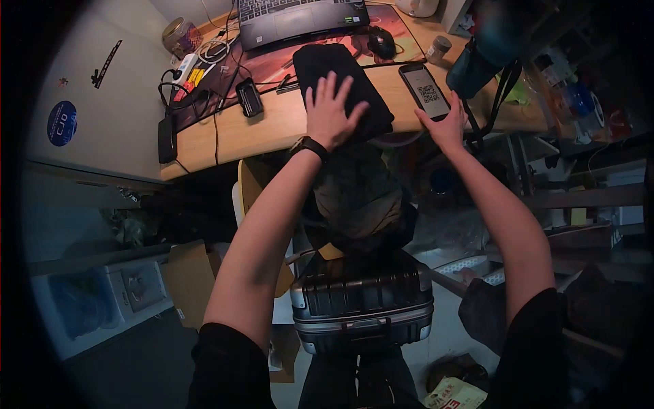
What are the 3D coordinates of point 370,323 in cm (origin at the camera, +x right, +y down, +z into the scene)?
(7.6, 33.0, 50.0)

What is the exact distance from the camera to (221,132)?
0.44 meters

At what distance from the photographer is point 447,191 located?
1.05 meters

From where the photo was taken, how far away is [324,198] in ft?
1.89

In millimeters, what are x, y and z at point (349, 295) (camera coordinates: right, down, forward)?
(20, 247, 522)

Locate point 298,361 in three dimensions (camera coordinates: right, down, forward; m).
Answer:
(-0.258, 0.945, 0.967)

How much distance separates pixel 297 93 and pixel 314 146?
21.3 cm

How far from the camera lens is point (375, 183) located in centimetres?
56.5

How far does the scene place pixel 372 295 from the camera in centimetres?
51.8

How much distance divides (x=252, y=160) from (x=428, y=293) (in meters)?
0.69

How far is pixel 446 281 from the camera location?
0.65 m

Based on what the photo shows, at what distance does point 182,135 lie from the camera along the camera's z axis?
1.460 ft

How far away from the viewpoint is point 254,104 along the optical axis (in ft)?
1.44

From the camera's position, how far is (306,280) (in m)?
0.57

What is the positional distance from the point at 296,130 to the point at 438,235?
3.279ft
